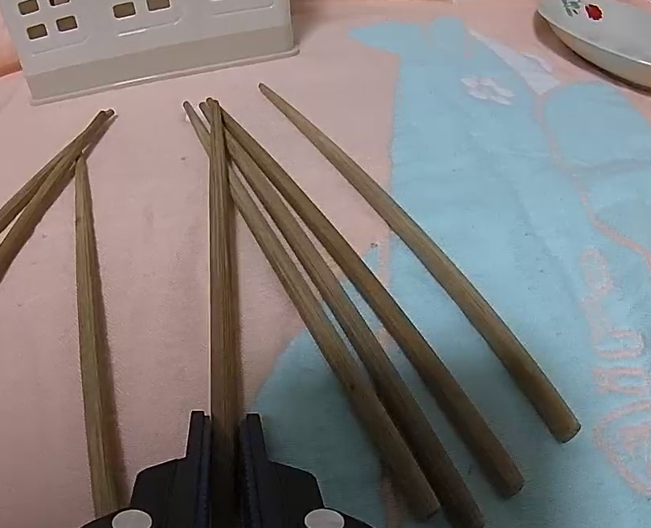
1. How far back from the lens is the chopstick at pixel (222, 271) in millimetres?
166 millimetres
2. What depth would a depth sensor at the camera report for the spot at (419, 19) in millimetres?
387 millimetres
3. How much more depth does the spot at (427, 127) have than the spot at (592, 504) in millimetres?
135 millimetres
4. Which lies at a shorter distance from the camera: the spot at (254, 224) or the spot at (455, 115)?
the spot at (254, 224)
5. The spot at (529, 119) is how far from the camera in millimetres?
256 millimetres
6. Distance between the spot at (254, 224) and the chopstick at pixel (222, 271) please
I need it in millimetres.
27 millimetres
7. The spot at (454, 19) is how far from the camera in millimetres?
391 millimetres
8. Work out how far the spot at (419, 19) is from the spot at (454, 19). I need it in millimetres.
33 millimetres
